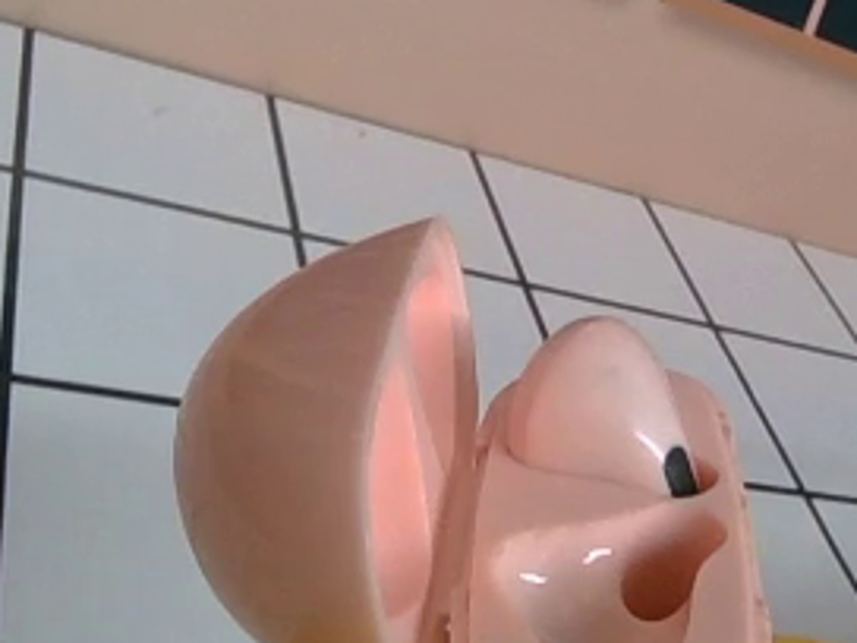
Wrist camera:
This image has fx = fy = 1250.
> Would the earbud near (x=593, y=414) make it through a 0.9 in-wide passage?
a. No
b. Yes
b. Yes
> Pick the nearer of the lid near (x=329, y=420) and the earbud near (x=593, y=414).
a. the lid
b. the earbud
a. the lid
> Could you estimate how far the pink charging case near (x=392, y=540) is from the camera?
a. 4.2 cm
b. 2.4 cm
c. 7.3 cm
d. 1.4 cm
c. 7.3 cm
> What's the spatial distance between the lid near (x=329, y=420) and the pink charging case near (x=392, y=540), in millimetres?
8 mm
